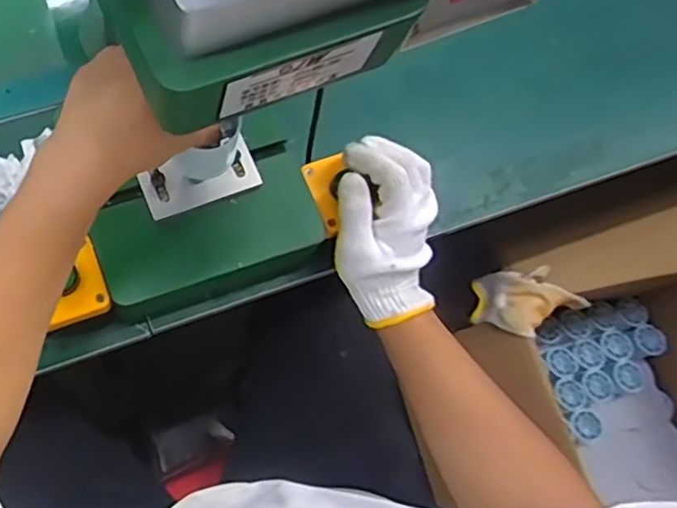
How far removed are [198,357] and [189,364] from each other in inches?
0.89

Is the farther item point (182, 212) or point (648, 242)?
point (648, 242)

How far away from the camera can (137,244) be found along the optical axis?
1.734 feet

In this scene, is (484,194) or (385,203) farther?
(484,194)

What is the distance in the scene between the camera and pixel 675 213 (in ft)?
4.47

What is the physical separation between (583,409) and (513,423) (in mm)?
862

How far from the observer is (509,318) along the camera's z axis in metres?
1.04

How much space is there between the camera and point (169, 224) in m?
0.54

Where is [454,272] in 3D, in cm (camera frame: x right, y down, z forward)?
(17.0, 2.7, 112.6)

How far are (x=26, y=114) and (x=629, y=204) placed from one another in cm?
115.6

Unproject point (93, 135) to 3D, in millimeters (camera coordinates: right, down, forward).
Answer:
(-140, -68, 354)

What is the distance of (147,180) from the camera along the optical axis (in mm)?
536

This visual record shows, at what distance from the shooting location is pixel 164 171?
54.3cm

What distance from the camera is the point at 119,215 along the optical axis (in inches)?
20.59

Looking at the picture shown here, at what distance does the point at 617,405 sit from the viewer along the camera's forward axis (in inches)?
56.61

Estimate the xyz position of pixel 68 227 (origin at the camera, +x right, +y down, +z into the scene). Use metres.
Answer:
(-0.157, -0.015, 0.359)

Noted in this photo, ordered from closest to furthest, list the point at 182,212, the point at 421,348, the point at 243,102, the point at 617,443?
1. the point at 243,102
2. the point at 182,212
3. the point at 421,348
4. the point at 617,443

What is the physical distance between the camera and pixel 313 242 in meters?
0.58

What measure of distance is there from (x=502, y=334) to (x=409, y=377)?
456 mm

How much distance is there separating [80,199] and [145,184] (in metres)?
0.18

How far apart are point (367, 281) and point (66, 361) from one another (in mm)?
276

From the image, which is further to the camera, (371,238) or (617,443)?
(617,443)

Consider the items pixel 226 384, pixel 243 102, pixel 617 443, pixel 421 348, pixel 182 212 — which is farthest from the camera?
pixel 617 443
